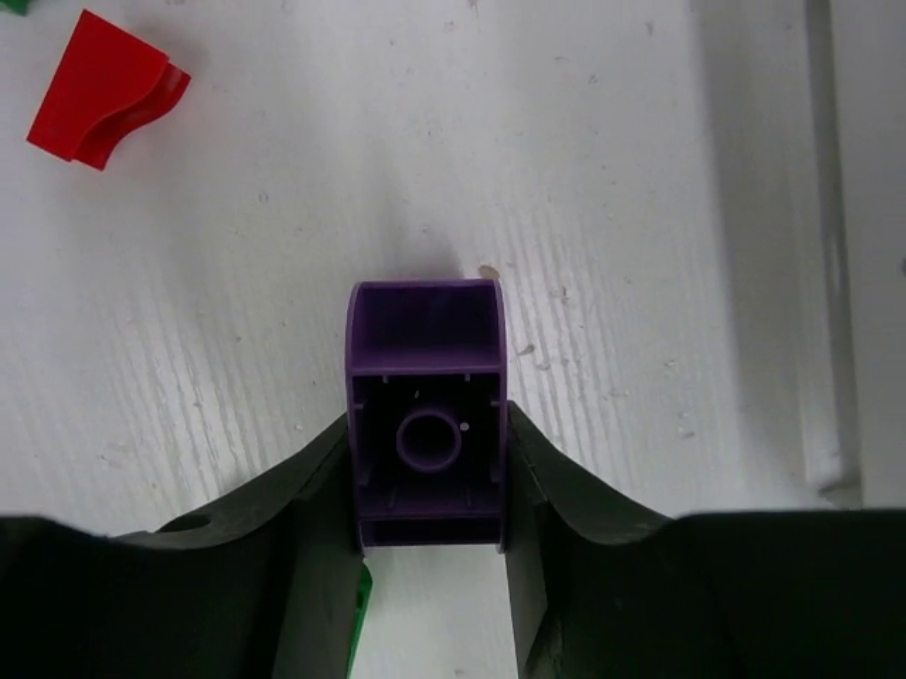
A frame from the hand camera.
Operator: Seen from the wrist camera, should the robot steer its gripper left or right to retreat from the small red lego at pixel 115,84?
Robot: right
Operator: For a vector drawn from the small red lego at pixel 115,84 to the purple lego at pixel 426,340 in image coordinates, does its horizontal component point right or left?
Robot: right
